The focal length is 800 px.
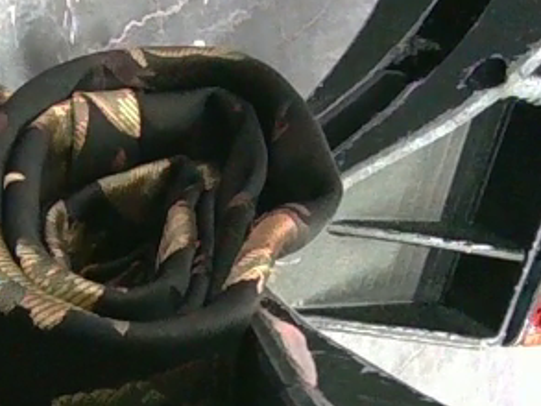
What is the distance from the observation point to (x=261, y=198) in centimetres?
13.3

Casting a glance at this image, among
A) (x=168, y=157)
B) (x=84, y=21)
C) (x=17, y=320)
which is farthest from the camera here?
(x=84, y=21)

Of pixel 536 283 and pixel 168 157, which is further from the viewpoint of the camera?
pixel 536 283

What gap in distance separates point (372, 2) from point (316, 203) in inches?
7.94

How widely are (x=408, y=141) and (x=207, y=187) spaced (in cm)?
6.0

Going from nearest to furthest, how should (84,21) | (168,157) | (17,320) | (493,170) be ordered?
(17,320), (168,157), (84,21), (493,170)

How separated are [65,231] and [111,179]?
13 mm

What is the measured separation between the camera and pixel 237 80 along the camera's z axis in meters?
0.147

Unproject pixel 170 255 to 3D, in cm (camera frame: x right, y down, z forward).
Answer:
(-1.5, 0.8, 12.0)

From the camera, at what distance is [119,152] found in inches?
5.49

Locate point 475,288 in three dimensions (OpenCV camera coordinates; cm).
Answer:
(4.8, 2.1, 20.9)

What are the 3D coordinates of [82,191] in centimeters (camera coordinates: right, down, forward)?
(-3.3, -0.2, 13.5)

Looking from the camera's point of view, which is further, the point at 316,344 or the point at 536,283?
the point at 536,283

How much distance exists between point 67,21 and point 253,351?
102 mm

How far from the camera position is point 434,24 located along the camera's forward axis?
201 millimetres

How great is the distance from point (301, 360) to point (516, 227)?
115mm

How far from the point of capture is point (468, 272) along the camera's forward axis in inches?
8.28

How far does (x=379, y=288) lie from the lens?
0.202m

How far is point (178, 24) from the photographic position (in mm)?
214

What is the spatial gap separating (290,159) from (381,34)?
0.078 metres

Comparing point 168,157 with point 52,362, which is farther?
point 168,157

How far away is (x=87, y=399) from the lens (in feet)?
0.349

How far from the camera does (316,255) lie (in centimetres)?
18.6
